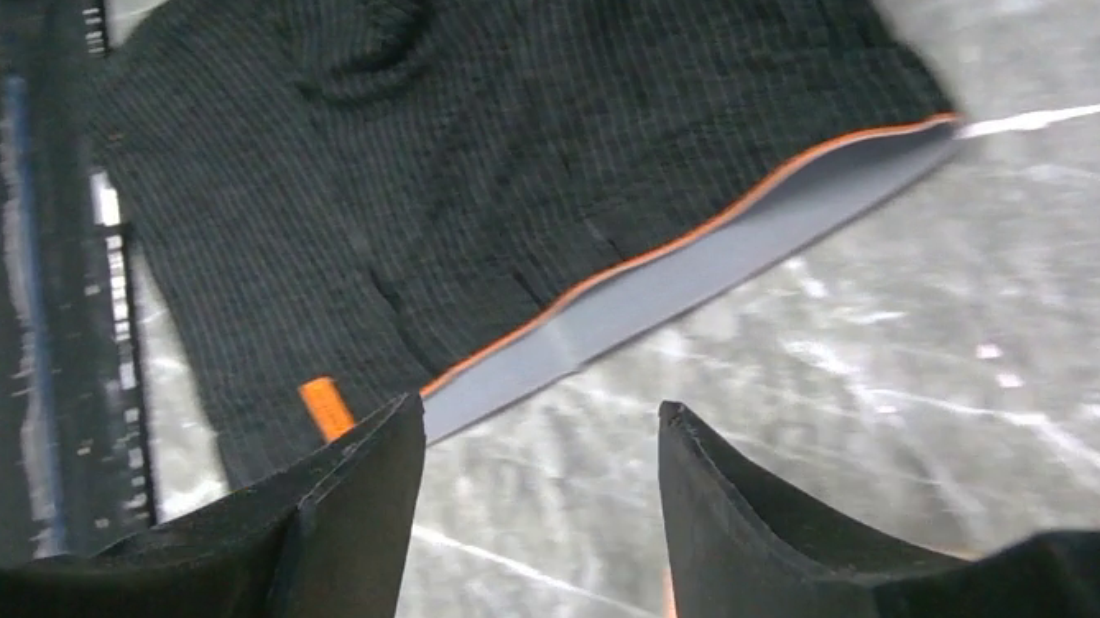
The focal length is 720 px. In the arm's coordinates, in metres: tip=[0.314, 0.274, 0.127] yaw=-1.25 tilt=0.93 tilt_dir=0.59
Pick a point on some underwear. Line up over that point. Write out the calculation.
Underwear: at (456, 142)
Going straight down, the gripper lands at: (660, 383)
Offset right in the image ≈ -0.077 m
Offset up in the image ≈ 0.092 m
Image right, in the arm's axes = (cos(yaw), sin(yaw)) = (cos(-1.25), sin(-1.25)) = (0.315, -0.949)
Image up, in the arm's axes = (-sin(yaw), cos(yaw)) = (0.949, 0.315)
Move = offset right × image right + offset up × image up = -0.077 × (0.315, -0.949) + 0.092 × (0.949, 0.315) = (0.063, 0.102) m
New position = tip + move = (0.314, 0.274) + (0.063, 0.102) = (0.377, 0.376) m
Length of the move = √(0.063² + 0.102²) = 0.120 m
Lined up already (within 0.02 m)? 0.120 ≥ 0.02, so no
